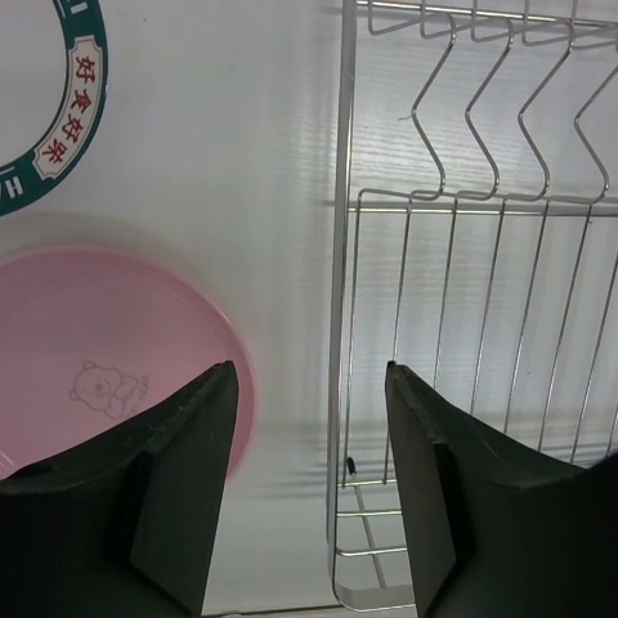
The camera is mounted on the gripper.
Input: To grab the matte pink plate @ <62, 341>, do I steer left or right?
A) left
B) right
Output: A)
Input: Along the approach direction, how far must the gripper still advance to reach the matte pink plate @ <62, 341>?
A) 22.5 cm
B) 48.6 cm
C) 104.9 cm
D) 10.4 cm
Output: D)
